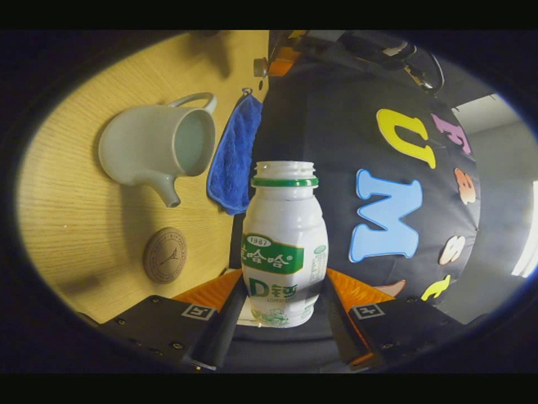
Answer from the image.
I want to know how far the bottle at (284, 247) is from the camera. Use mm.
Somewhere near 92 mm.
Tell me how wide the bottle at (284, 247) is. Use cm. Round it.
Looks like 6 cm.
